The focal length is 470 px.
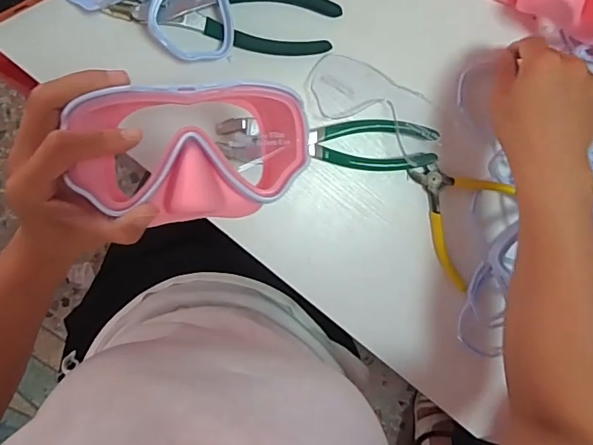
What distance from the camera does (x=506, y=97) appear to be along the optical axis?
37.7cm

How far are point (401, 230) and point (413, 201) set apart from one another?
3.0cm

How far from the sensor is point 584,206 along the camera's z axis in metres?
0.361

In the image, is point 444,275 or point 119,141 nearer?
point 119,141

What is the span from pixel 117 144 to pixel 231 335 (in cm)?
20.5

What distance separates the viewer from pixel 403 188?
45.7 centimetres

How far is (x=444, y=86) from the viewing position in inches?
17.74

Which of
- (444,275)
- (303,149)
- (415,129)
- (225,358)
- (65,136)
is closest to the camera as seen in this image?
(65,136)

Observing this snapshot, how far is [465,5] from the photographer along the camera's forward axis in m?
0.457

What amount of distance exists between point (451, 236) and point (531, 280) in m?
0.104

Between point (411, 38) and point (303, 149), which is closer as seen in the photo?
point (303, 149)

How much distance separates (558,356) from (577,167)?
0.445ft

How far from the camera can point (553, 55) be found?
35.7 centimetres

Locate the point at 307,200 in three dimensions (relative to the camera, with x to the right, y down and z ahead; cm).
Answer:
(1.0, -2.2, 44.3)

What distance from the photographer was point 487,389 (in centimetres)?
49.1

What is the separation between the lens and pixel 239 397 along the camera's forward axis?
30.2 centimetres

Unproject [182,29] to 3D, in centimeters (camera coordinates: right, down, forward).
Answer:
(-9.8, -16.7, 38.6)

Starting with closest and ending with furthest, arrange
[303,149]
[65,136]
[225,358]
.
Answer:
[65,136] → [303,149] → [225,358]

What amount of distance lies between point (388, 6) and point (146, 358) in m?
0.404

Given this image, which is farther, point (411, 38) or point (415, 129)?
point (411, 38)

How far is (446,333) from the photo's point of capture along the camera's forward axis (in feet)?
1.594

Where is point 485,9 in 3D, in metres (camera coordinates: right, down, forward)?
(0.181, -0.206, 0.452)

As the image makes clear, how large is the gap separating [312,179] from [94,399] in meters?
0.252
